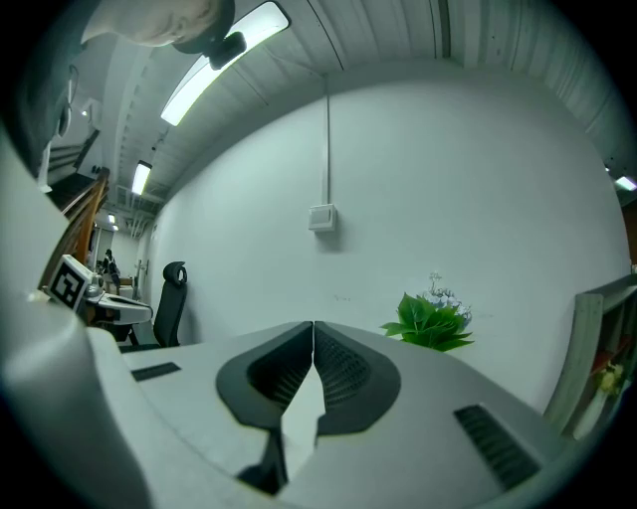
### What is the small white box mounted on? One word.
Wall

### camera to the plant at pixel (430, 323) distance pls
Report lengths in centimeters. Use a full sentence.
The depth of the plant at pixel (430, 323) is 22.2 cm.

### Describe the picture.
A fisheye view from a gripper with dark pads shows a pale wall with a small white box on it, a leafy plant, a black office chair, and lit ceiling lights.

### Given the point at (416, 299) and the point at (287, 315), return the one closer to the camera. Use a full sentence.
Between the point at (416, 299) and the point at (287, 315), the one closer to the camera is the point at (416, 299).

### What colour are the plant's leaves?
Bright green

